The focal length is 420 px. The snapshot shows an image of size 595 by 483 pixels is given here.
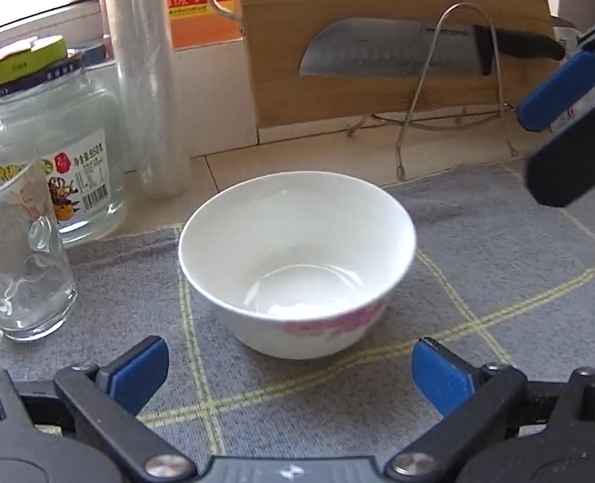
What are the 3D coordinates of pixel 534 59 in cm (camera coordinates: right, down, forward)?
(24.4, -18.6, 35.4)

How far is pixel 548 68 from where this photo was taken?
363 mm

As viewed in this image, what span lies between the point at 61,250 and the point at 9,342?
2.61 inches

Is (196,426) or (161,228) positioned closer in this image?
(196,426)

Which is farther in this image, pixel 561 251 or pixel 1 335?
pixel 561 251

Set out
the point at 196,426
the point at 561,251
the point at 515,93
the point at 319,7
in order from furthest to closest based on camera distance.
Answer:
the point at 515,93
the point at 319,7
the point at 561,251
the point at 196,426

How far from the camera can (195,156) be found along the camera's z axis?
15.35 inches

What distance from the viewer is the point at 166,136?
31.2 cm

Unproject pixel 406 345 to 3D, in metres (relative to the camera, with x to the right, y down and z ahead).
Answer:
(0.055, 0.052, 0.201)

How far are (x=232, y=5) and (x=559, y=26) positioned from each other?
39.2 cm

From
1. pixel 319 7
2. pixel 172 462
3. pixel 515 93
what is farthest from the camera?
pixel 515 93

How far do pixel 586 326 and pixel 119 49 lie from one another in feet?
1.168

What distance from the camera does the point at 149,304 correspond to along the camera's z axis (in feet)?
0.756

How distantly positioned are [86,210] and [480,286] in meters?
0.267

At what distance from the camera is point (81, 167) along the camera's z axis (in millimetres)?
255

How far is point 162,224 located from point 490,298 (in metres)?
0.229

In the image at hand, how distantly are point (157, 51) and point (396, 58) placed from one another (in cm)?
18.5

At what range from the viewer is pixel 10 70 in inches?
8.03

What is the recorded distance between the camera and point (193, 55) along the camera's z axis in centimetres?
33.5

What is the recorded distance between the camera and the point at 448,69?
32.6 centimetres

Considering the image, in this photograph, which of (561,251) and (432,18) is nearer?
(561,251)

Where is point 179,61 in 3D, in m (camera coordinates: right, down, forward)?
(-0.103, -0.157, 0.335)

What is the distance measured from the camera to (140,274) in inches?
9.92
